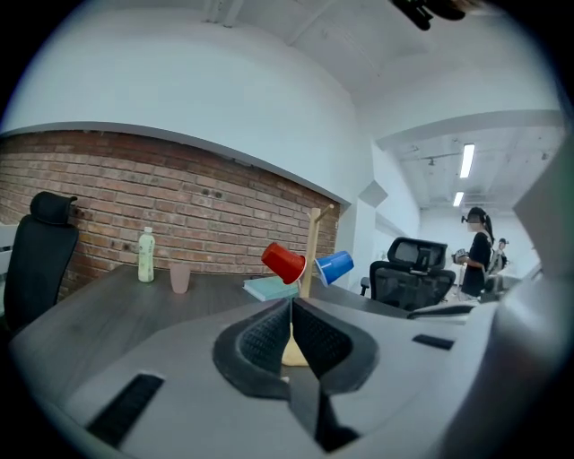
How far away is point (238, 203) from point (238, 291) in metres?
0.494

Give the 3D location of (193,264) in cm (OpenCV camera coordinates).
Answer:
(-51.7, 18.6, 63.1)

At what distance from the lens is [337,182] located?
1.062 m

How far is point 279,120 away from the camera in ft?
2.447

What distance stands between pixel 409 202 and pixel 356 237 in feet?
10.020

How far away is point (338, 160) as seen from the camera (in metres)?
1.071

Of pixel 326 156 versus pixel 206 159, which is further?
pixel 326 156

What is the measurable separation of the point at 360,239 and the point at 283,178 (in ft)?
2.866

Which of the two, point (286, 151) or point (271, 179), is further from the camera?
point (271, 179)

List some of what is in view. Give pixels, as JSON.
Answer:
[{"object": "person", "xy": [475, 251]}]

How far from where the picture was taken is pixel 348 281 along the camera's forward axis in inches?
42.56

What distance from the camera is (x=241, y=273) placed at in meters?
0.784

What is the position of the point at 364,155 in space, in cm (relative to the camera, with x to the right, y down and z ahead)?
(73.3, -72.1, 111.5)

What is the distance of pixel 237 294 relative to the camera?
0.512 metres

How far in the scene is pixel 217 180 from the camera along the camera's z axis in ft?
2.282

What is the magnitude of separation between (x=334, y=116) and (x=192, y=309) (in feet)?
5.705

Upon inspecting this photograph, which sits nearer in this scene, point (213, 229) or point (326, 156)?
point (213, 229)

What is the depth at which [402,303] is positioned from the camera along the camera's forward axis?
25.12 inches
